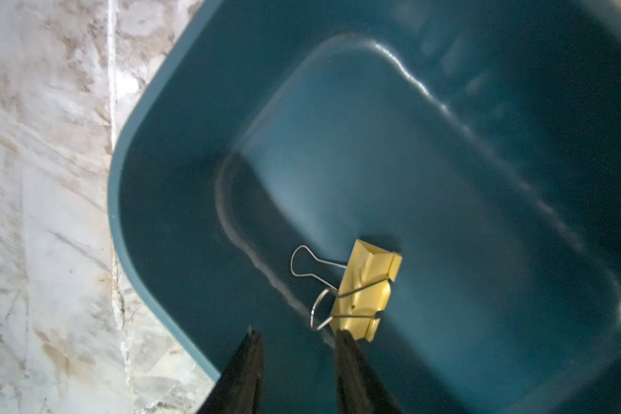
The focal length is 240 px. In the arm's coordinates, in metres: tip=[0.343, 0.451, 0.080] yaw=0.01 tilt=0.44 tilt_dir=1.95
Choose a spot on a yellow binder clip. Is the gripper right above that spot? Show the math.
Yellow binder clip: at (362, 295)
Spot straight below the gripper: (315, 290)
Offset right in the image ≈ 0.027 m
Offset up in the image ≈ 0.003 m
Image right, in the arm's axes = (cos(yaw), sin(yaw)) = (cos(0.01), sin(0.01)) = (1.000, 0.010)
Image up, in the arm's axes = (-sin(yaw), cos(yaw)) = (-0.010, 1.000)
Move = offset right × image right + offset up × image up = 0.027 × (1.000, 0.010) + 0.003 × (-0.010, 1.000) = (0.027, 0.003) m
Target = tip + move = (0.343, 0.451) + (0.027, 0.003) = (0.370, 0.454) m
Length of the move = √(0.027² + 0.003²) = 0.027 m
Lined up (within 0.02 m)? 0.027 ≥ 0.02, so no
